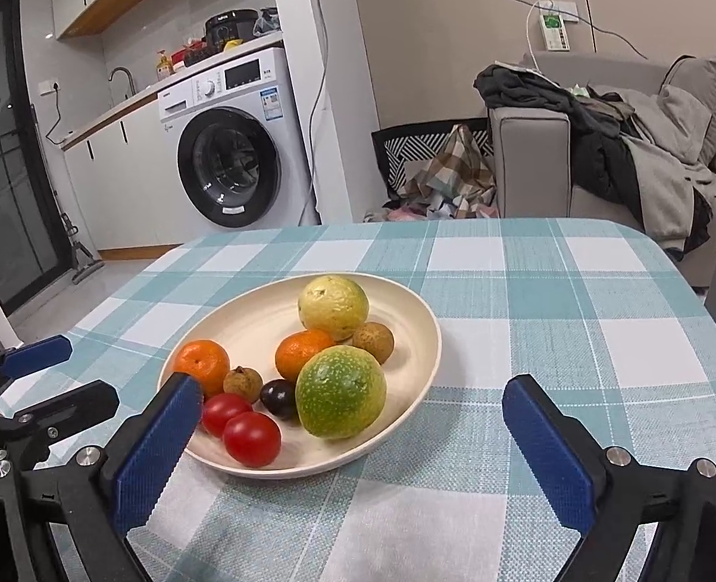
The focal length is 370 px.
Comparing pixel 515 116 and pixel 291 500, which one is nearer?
pixel 291 500

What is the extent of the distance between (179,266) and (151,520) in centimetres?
37.9

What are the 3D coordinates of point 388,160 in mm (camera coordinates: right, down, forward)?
(150, -621, 1664)

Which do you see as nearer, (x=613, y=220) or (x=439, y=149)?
(x=613, y=220)

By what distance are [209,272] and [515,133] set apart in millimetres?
776

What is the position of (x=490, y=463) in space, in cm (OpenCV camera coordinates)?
(7.0, 9.2, 17.0)

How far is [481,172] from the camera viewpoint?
151.5cm

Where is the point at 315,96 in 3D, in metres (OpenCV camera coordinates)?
(-0.145, -0.659, 1.107)

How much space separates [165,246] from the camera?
1763mm

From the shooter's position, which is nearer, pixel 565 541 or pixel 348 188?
pixel 565 541

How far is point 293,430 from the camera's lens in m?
0.21

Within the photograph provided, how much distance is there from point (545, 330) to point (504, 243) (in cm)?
15.4

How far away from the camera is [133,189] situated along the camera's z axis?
163.5 centimetres

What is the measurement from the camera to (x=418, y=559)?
0.432 feet

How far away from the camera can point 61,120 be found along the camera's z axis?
5.411ft

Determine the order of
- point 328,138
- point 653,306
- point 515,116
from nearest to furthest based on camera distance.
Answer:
point 653,306 → point 515,116 → point 328,138

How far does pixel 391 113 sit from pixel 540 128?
102.9 centimetres

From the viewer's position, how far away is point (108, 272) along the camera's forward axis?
1865mm

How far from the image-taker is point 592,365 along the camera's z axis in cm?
20.7

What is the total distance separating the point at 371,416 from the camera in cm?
18.4

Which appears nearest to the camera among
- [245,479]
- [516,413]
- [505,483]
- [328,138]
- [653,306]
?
[516,413]

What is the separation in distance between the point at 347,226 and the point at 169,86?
1342 millimetres

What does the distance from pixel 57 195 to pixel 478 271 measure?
2593 millimetres
